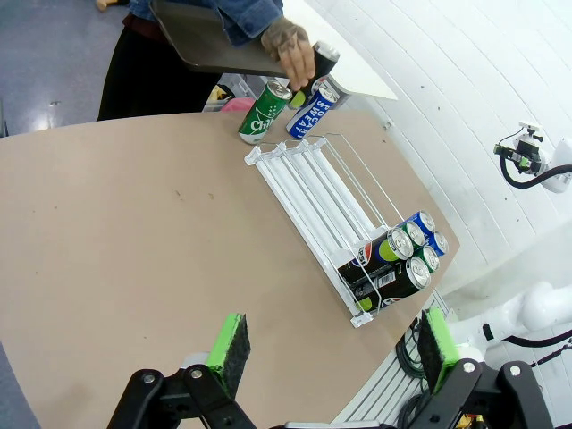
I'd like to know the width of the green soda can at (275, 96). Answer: approx. 45mm
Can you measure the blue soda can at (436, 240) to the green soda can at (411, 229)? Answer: approx. 87mm
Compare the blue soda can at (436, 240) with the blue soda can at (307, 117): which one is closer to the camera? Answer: the blue soda can at (436, 240)
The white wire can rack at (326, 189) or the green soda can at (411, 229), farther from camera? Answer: the white wire can rack
